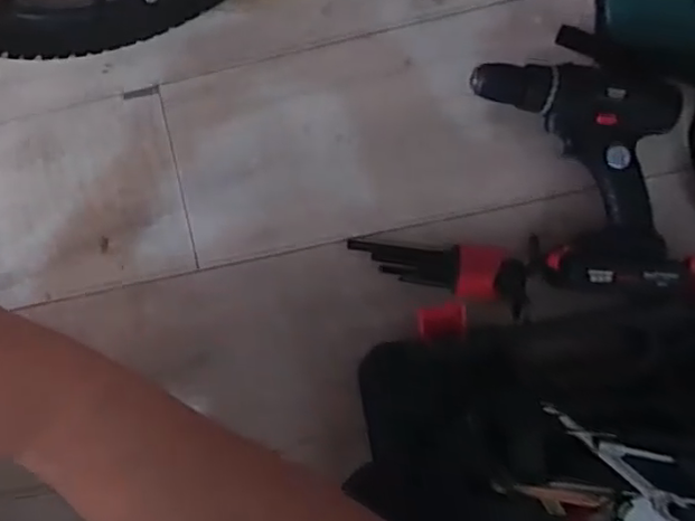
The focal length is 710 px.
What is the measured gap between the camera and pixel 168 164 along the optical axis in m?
0.707

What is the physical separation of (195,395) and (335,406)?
140 millimetres

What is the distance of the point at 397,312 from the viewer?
29.40 inches

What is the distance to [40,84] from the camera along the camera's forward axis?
67.7 centimetres

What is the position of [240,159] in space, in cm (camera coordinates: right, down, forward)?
(-11.2, -10.5, 72.0)

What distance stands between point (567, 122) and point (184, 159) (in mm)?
371

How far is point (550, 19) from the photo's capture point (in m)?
0.723

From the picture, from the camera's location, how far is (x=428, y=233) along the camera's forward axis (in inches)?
30.21

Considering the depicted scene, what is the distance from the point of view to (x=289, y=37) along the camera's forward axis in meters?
0.706

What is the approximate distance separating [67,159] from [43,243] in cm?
9.2

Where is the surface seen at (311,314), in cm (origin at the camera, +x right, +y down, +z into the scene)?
(-4.0, 5.3, 73.5)

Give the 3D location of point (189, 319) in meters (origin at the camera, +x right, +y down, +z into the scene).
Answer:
(-0.161, 0.059, 0.710)

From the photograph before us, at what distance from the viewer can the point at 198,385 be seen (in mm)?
718

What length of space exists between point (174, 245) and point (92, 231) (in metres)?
0.087

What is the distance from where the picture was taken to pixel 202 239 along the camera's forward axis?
72.2 centimetres

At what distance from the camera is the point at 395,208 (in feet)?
2.431

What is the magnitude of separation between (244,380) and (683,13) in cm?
53.8

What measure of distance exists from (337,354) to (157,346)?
18.2cm
